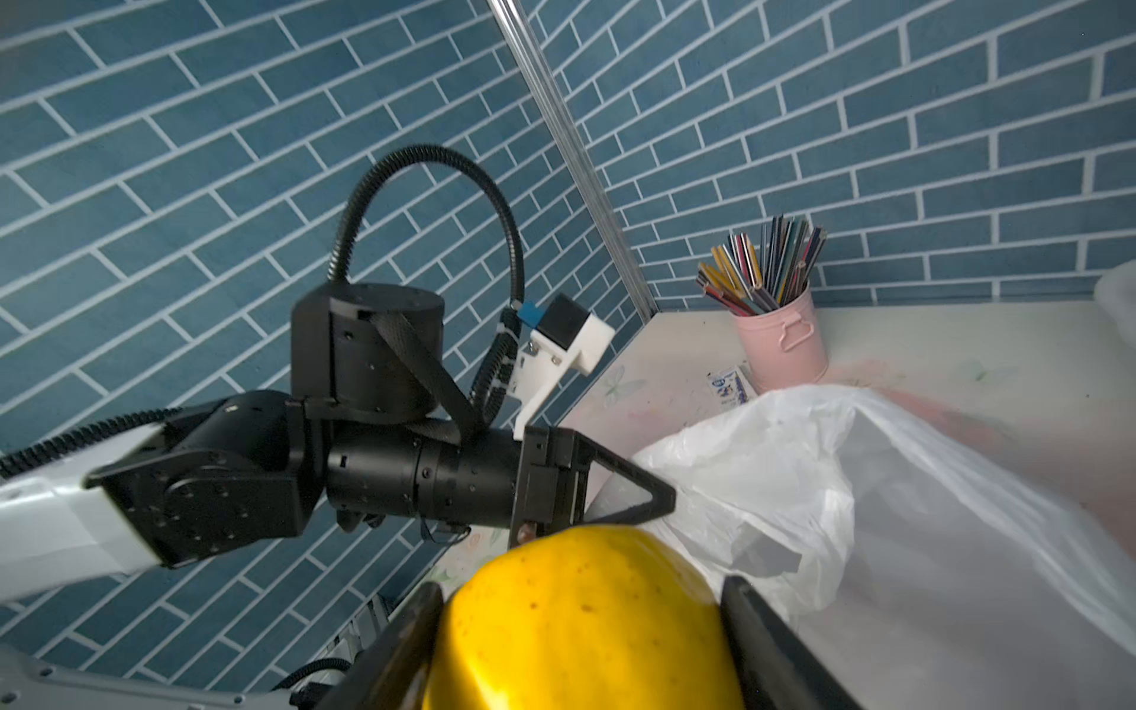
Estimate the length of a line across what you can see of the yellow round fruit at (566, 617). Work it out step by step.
Actual size ≈ 5.9 cm
Edges: (441, 617), (719, 617)
Size in the image = 719 − 441 = 278 px
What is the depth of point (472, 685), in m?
0.07
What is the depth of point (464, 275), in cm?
68.5
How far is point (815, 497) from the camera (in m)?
0.21
